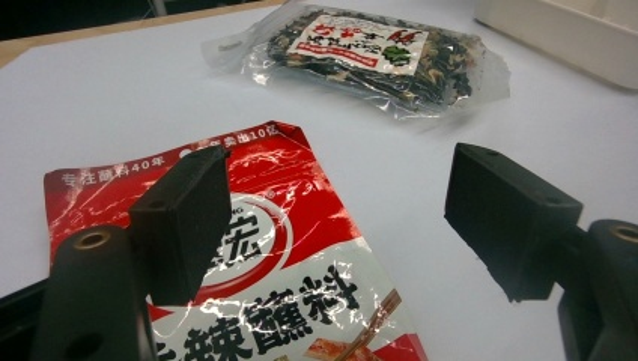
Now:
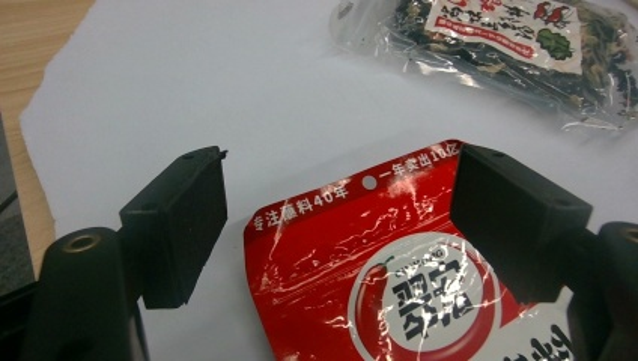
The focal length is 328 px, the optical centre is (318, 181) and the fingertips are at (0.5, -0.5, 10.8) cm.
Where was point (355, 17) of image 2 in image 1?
[239, 50]
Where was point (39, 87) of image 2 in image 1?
out of view
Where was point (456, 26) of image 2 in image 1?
[314, 48]
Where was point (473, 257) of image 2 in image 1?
[271, 213]
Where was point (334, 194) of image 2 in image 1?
[151, 163]
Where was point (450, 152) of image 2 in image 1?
[270, 132]
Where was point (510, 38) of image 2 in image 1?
[359, 53]
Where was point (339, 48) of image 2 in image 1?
[216, 72]
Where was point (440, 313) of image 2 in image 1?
[226, 257]
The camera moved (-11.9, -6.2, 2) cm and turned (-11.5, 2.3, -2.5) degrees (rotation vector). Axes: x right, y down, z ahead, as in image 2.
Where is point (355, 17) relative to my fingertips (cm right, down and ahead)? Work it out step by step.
Same point in image 1: (239, 50)
Lens distortion: small
Corrected for the turn = (239, 50) rotated by (11.5, -2.3, 2.5) degrees = (223, -41)
Parallax in x = 223 − 355 = -132 px
Pixels from centre = 223 − 318 = -95 px
Depth = (focal length × move right − pixels from centre × move ahead) ÷ parallax = (328 × (-11.9) − (-95) × 2) ÷ (-132) = (-3903.2 − (-190)) ÷ (-132) = -3713.2 ÷ (-132) = 28.1 cm
Right of the camera ≈ 3.2 cm
Down from the camera ≈ -14.2 cm
Offset = (right, down, depth) − fingertips = (3.2, -14.2, 28.1) − (0.5, -0.5, 10.8) = (2.7, -13.7, 17.3) cm
Would closing now pinch that exact spot? no
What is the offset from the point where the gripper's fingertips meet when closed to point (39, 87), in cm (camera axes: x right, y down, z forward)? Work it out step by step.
Same point in image 1: out of view, so can't triangulate
Depth by eye ≈ 20.7 cm
Right of the camera ≈ -17.8 cm
Down from the camera ≈ -6.0 cm
Offset = (right, down, depth) − fingertips = (-17.8, -6.0, 20.7) − (0.5, -0.5, 10.8) = (-18.3, -5.5, 9.9) cm
Would closing now pinch that exact spot? no
